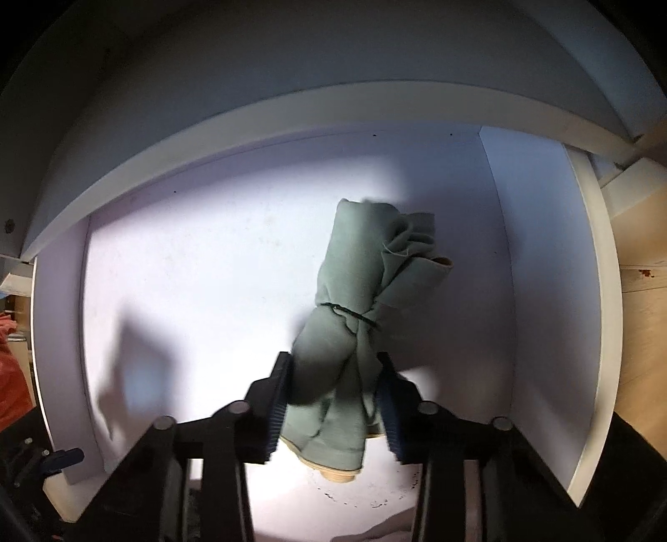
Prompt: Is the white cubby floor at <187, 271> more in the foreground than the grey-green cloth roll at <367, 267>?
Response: Nope.

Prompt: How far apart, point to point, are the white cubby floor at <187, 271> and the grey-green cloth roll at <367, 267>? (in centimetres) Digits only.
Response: 13.5

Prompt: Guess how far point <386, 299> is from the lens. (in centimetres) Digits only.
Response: 10.4

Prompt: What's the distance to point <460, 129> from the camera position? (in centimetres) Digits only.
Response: 14.5

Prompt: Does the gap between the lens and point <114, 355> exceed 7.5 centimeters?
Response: Yep.

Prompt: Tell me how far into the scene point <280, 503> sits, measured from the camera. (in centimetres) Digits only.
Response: 14.3

